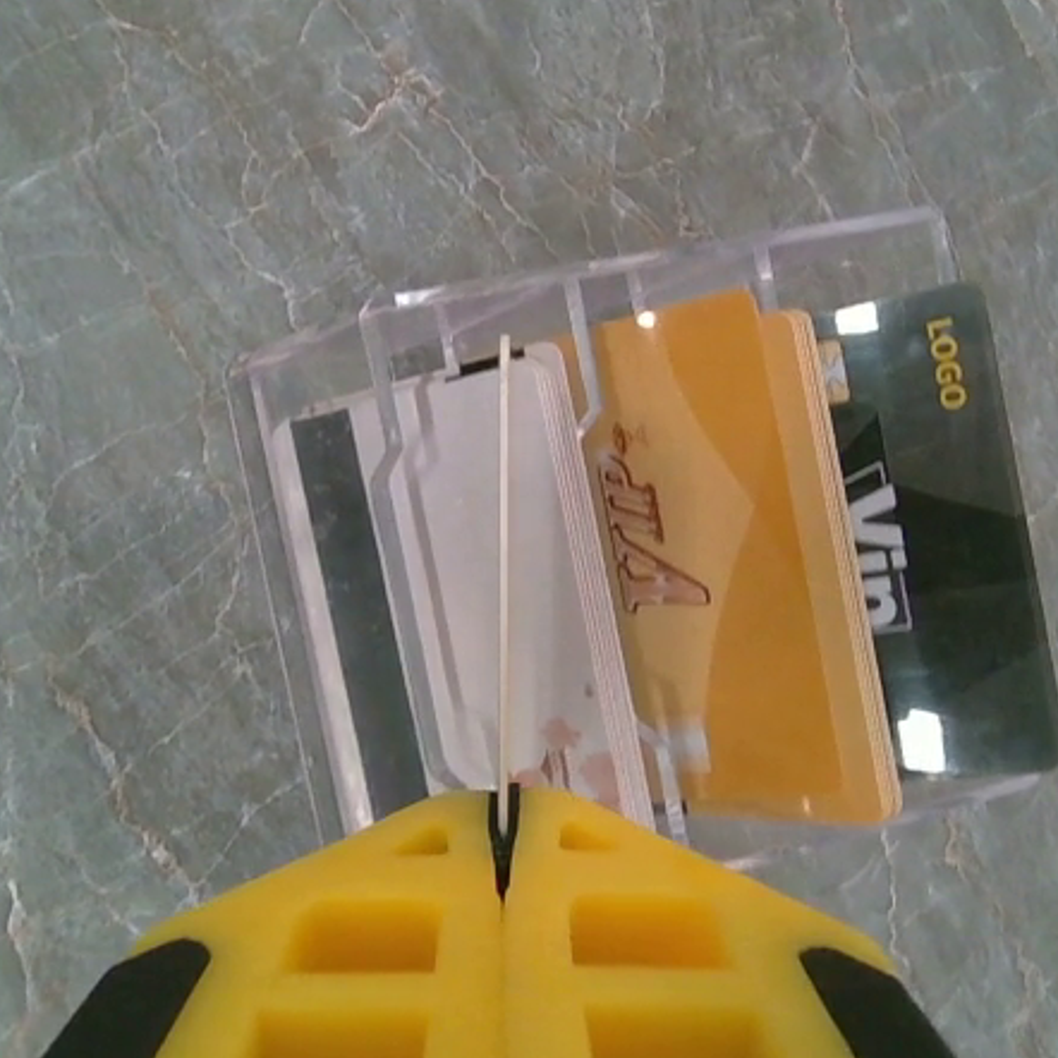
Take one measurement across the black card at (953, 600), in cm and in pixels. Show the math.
True size: about 8.4 cm
Opposite edges: (897, 300), (986, 775)
Size in pixels = sqrt((986 - 897)^2 + (775 - 300)^2) = 483 px
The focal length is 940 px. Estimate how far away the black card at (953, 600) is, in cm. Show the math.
Depth = focal length * true size / size in pixels = 940 * 8.4 / 483 = 16.3 cm
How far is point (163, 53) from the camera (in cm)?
18.1
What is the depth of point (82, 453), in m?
0.173
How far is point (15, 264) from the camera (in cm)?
17.0
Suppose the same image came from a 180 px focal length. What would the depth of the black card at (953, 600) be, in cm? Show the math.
Depth = focal length * true size / size in pixels = 180 * 8.4 / 483 = 3.1 cm
